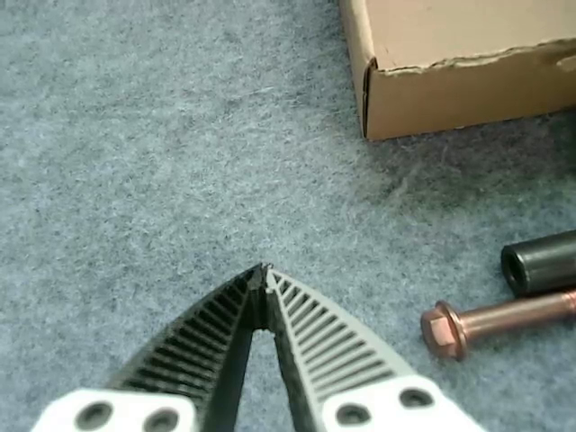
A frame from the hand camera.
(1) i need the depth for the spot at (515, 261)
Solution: 0.140 m
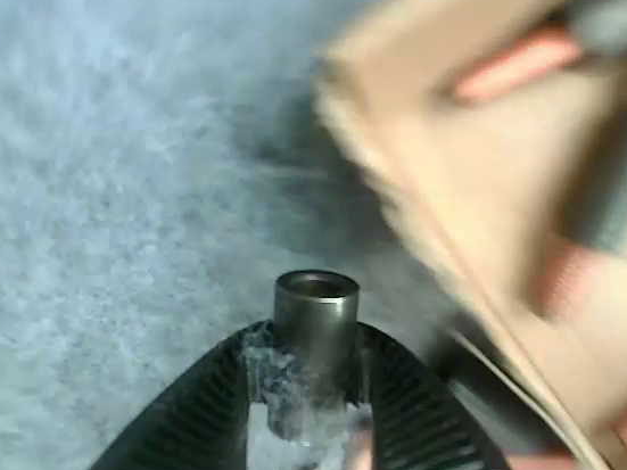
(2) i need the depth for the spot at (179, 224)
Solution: 0.138 m
